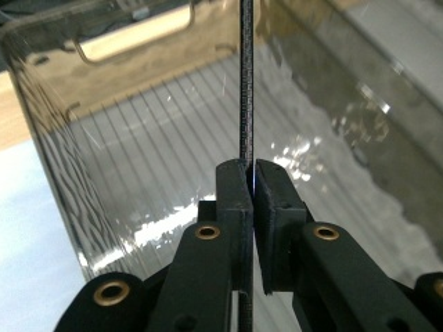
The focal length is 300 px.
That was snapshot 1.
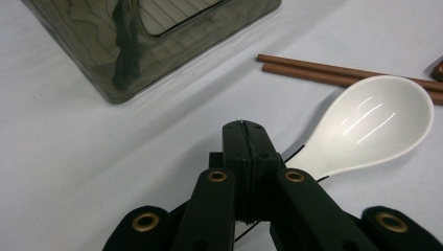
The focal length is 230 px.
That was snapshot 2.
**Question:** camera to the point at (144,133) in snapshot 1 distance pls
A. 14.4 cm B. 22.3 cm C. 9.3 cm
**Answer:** B

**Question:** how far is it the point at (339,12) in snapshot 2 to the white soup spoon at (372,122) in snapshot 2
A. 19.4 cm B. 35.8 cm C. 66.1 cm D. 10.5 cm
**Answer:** D

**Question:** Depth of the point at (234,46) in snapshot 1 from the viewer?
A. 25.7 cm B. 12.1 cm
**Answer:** A

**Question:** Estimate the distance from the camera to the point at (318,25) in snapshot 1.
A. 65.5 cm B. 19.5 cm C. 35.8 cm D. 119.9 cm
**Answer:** B

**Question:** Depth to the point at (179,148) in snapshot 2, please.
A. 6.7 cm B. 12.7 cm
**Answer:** B

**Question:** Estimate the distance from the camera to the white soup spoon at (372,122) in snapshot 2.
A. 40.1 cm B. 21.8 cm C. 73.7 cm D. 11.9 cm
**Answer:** D

